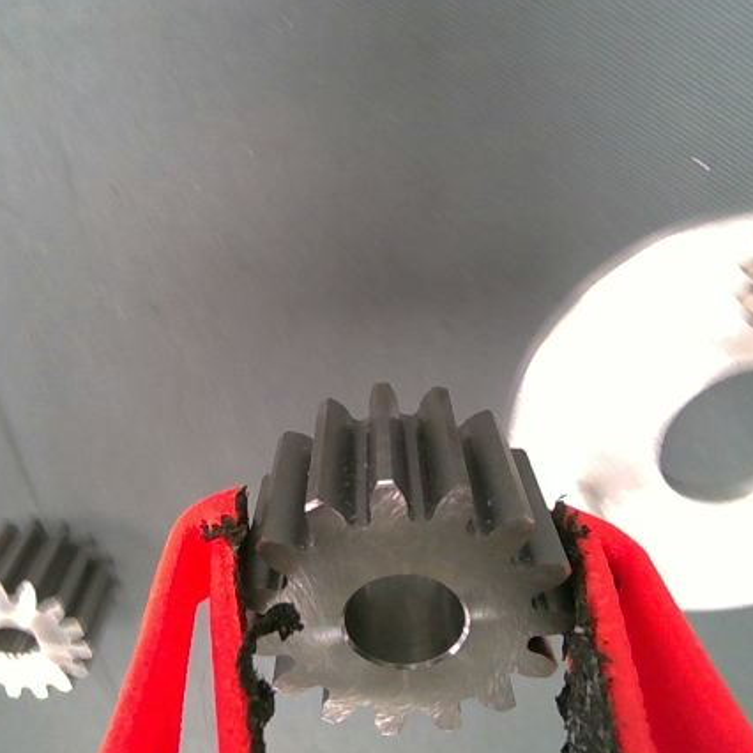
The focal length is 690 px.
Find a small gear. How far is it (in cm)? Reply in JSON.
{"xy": [407, 534], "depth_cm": 7.8}
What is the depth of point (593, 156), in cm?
18.2
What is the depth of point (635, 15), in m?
0.168
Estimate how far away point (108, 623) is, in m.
0.261
